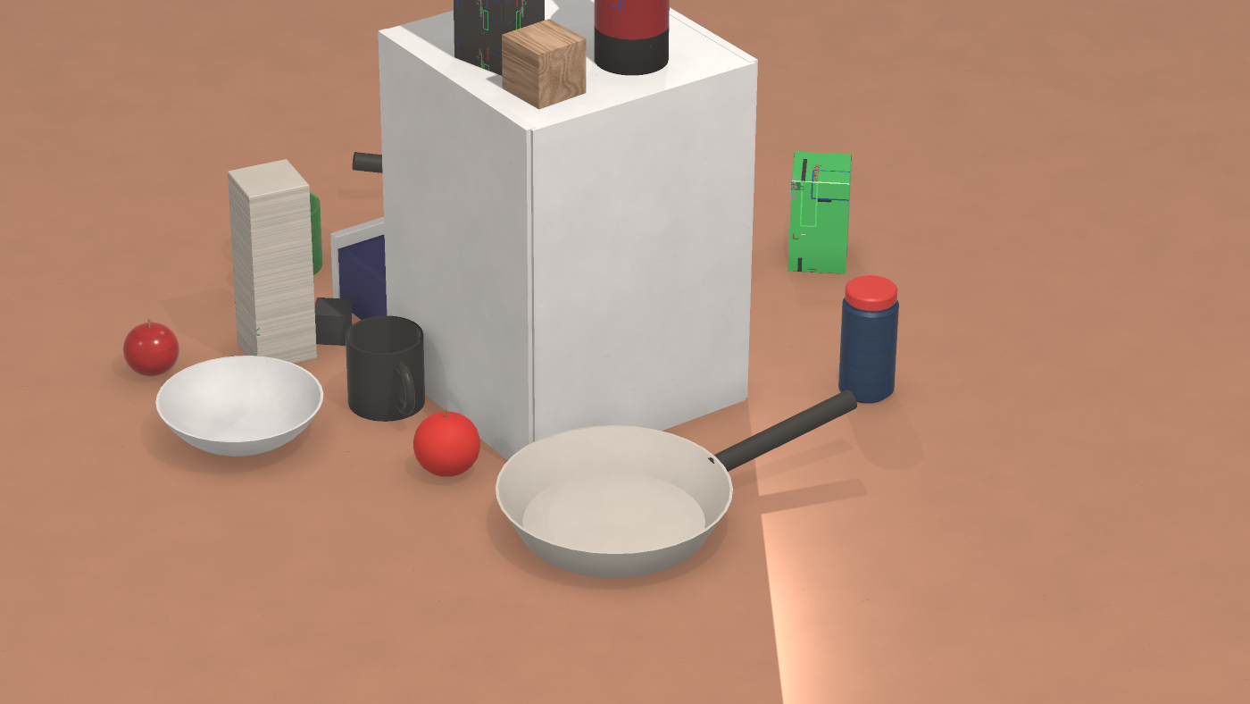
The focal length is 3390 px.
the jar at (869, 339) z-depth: 361 cm
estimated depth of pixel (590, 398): 352 cm
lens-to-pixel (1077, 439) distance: 360 cm
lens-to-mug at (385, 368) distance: 358 cm
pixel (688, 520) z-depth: 345 cm
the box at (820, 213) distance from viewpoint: 387 cm
